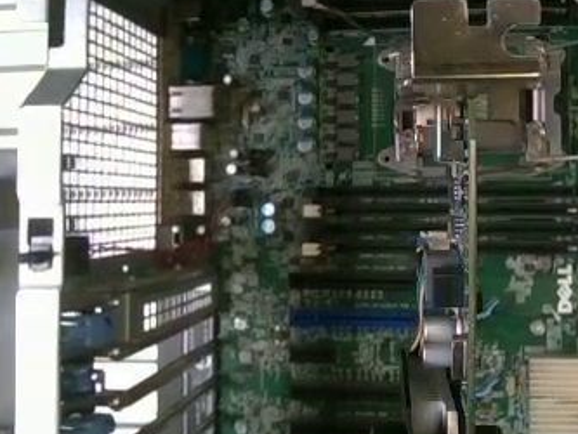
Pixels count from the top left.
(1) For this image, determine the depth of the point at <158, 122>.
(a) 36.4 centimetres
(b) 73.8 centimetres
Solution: a
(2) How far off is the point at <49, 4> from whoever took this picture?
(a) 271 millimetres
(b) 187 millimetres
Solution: a
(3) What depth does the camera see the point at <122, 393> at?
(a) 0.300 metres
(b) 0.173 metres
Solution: a
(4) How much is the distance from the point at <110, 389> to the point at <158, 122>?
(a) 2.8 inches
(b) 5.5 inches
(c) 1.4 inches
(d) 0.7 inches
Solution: b
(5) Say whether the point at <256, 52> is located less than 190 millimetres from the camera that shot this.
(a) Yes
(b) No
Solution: b
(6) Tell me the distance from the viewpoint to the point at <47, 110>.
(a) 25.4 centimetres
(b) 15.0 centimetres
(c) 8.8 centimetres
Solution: a
